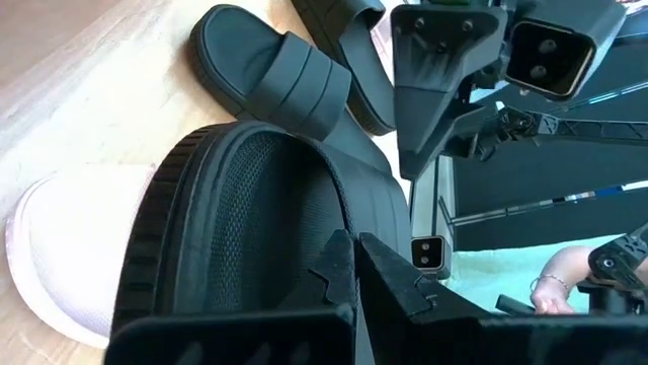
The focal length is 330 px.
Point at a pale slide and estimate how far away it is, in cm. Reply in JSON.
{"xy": [61, 244], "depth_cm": 15.8}
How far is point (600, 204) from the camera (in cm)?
218.4
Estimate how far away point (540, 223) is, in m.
2.363
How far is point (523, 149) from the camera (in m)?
2.721
